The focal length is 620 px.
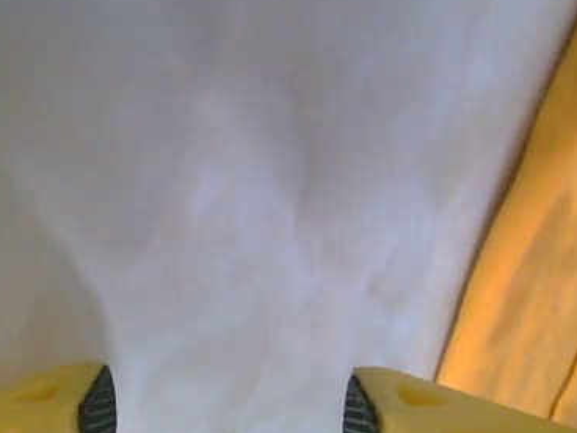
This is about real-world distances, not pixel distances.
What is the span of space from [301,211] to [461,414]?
4.4 centimetres

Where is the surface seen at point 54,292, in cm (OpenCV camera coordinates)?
(-3.2, 1.1, 8.3)

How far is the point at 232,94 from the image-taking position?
8.6 cm

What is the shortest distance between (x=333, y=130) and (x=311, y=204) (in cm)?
1.4

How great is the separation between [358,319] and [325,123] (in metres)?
0.056

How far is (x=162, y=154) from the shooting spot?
0.274 feet

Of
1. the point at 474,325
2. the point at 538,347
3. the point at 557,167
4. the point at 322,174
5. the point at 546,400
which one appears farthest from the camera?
the point at 546,400

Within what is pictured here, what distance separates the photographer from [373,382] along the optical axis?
0.087 metres

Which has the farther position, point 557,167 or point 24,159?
point 557,167

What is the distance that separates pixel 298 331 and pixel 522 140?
6.9cm

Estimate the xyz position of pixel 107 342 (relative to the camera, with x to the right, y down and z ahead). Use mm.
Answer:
(-28, 20, 95)

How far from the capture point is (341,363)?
0.479 ft

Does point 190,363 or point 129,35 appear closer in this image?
point 129,35

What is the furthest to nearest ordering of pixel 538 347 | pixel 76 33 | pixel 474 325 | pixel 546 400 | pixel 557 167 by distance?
pixel 546 400 > pixel 538 347 > pixel 474 325 > pixel 557 167 > pixel 76 33

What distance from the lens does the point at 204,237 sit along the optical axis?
97mm

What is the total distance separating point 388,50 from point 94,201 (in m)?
0.054

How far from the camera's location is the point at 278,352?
12.7 cm

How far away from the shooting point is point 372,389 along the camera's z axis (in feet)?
0.277

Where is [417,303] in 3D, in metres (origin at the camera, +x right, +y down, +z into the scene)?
(0.031, 0.021, 0.156)

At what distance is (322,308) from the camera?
129 millimetres

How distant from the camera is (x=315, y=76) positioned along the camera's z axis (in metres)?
0.095

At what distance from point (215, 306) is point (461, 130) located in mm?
62
